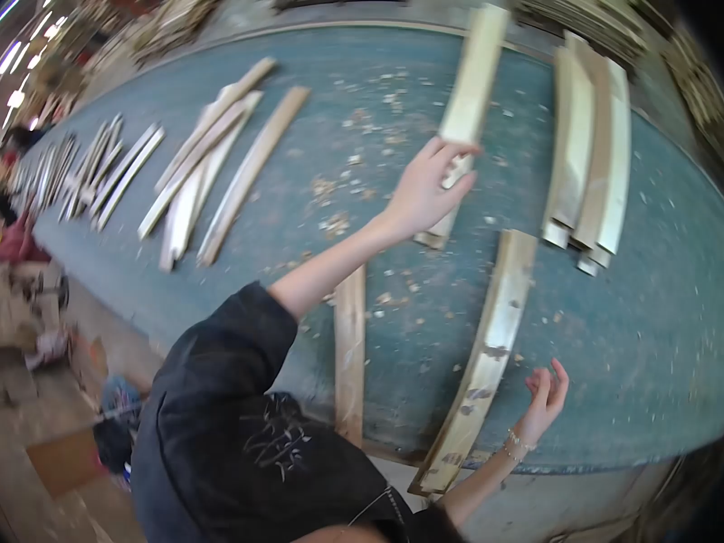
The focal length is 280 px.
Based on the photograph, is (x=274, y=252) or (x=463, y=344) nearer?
(x=463, y=344)

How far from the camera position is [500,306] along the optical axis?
35.9cm

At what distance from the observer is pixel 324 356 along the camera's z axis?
468mm

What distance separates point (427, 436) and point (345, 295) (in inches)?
11.11

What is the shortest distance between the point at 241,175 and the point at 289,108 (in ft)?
0.562

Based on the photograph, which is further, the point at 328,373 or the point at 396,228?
the point at 328,373

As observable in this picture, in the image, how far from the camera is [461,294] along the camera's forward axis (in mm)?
434

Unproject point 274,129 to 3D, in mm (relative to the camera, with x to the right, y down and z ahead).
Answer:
(-171, -288, 488)

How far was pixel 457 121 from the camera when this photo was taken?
1.120 ft

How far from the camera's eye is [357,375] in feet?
1.377

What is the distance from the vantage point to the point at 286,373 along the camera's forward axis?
465 mm

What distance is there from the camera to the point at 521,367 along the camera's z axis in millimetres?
410

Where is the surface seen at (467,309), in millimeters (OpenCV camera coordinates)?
(174, 62, 431)

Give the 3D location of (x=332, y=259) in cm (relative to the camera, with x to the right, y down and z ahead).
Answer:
(-3.2, -1.3, 30.1)

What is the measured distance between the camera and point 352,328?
43.1 centimetres

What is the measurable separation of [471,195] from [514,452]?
0.397 metres

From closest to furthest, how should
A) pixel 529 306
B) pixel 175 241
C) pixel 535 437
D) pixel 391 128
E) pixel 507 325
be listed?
pixel 535 437 < pixel 507 325 < pixel 529 306 < pixel 391 128 < pixel 175 241

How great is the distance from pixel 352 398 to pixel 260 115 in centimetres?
57.8

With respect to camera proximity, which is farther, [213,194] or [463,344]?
[213,194]

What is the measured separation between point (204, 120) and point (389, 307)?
0.581m

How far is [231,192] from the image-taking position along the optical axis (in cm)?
50.3

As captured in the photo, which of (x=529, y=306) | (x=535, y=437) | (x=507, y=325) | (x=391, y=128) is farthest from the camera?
(x=391, y=128)

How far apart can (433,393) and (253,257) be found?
0.412m
